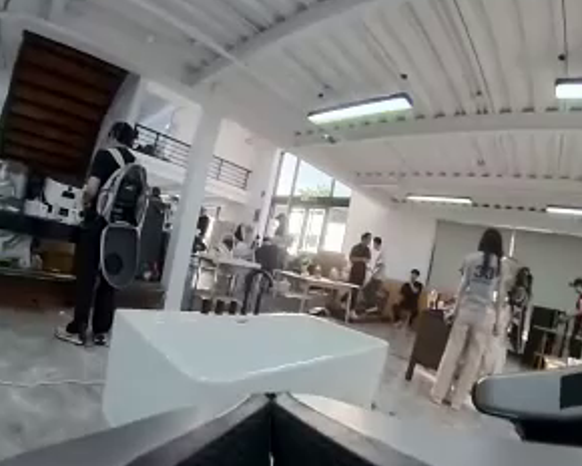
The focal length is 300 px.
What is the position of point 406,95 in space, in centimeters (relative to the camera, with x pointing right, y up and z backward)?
(106.6, 126.0, -259.8)

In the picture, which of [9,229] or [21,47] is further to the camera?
[21,47]

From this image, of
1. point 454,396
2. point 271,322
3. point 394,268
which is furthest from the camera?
point 394,268

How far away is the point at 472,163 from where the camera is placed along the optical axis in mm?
4219

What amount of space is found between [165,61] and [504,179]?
502.3 centimetres

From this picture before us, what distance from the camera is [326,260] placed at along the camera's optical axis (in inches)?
193.23

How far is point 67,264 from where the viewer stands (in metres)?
2.580

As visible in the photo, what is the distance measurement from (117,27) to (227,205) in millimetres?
3195

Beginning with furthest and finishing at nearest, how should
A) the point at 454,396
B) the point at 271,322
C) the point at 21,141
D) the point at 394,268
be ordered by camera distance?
the point at 394,268
the point at 21,141
the point at 454,396
the point at 271,322

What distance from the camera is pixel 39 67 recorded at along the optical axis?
267.7 centimetres

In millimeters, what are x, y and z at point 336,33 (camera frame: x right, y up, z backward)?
(410, 1723, -2366)

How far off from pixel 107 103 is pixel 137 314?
11.324 ft

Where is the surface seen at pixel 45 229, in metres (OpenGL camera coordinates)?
(-1.994, 0.040, -2.028)

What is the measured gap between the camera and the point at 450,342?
92.54 inches

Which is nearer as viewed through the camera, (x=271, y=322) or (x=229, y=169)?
(x=271, y=322)

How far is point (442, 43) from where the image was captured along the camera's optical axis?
2.169m

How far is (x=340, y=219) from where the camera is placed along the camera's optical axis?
495.0cm

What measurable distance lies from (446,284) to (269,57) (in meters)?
4.352

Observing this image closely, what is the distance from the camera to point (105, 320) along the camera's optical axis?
204.1 centimetres

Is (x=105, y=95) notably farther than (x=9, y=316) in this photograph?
Yes

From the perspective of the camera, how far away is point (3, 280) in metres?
2.055

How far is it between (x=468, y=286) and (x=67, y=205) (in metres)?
4.323

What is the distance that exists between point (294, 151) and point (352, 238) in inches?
68.62
